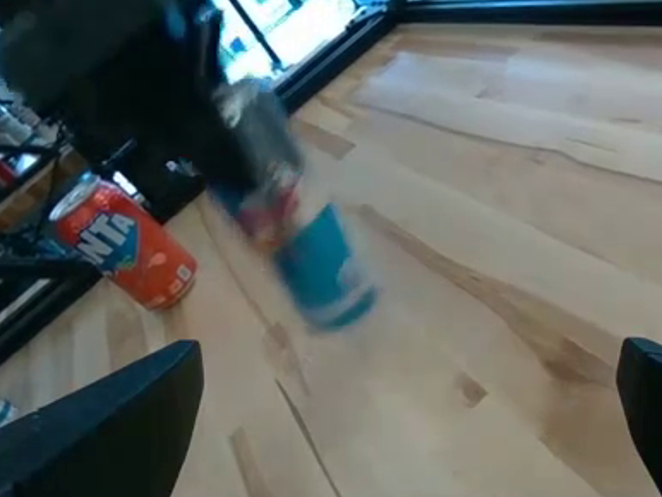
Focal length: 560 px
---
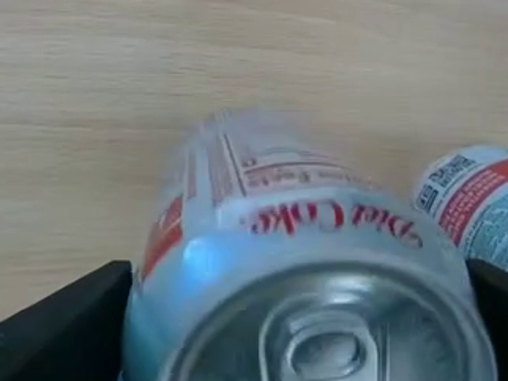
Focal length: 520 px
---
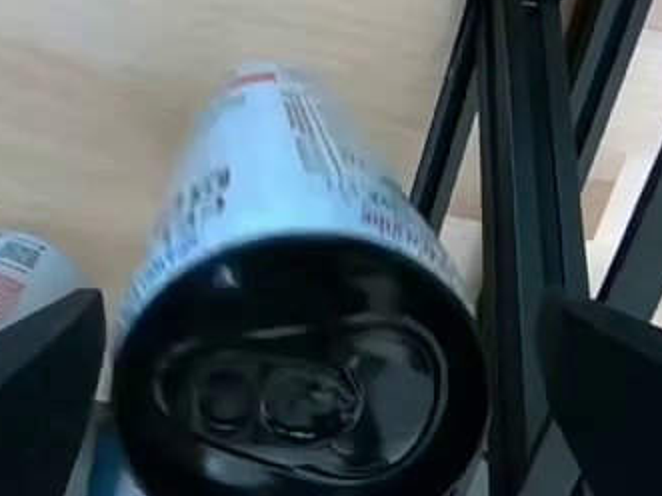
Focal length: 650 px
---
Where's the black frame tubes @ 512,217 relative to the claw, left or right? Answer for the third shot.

right

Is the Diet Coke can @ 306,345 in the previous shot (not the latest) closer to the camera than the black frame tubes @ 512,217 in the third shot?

yes

